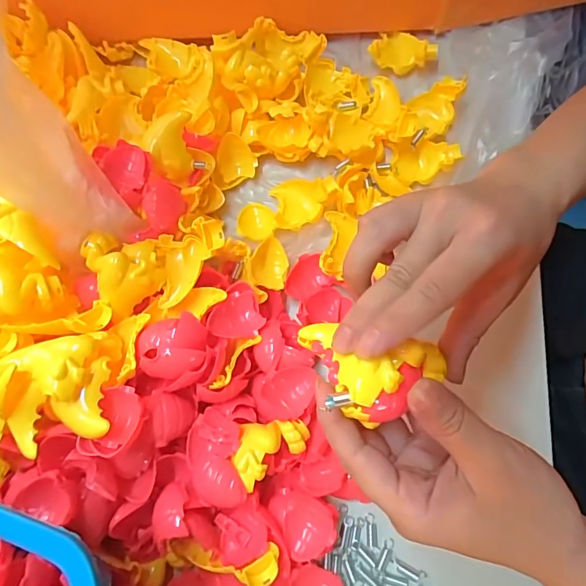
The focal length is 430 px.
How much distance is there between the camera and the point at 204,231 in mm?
336

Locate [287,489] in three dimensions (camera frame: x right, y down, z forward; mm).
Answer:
(-5, 157, 342)

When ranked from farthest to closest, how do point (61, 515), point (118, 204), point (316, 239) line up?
point (316, 239), point (118, 204), point (61, 515)

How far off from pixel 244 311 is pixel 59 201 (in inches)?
6.39

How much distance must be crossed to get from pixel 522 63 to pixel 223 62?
283 millimetres

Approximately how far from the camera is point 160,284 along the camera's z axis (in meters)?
0.343

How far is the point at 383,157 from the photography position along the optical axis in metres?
0.414

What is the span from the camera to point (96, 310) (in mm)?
323

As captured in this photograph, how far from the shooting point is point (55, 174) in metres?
0.316

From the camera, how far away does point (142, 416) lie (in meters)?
0.296

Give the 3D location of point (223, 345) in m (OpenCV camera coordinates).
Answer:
(-0.055, 0.041, 0.340)

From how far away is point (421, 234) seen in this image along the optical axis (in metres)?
0.213

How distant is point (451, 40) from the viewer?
0.437 metres

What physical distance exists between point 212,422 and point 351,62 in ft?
1.290

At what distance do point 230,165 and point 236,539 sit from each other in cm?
33.2

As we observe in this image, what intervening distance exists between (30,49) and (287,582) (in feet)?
1.757

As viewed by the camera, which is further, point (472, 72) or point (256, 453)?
point (472, 72)

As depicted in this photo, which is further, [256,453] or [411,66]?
[411,66]

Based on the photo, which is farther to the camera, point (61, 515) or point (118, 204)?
point (118, 204)

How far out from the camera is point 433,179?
1.304 feet

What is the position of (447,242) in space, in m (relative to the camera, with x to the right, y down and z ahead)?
(0.074, -0.024, 0.205)

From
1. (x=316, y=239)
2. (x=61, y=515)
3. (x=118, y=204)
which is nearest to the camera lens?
(x=61, y=515)

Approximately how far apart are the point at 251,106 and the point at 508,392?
1.118 ft
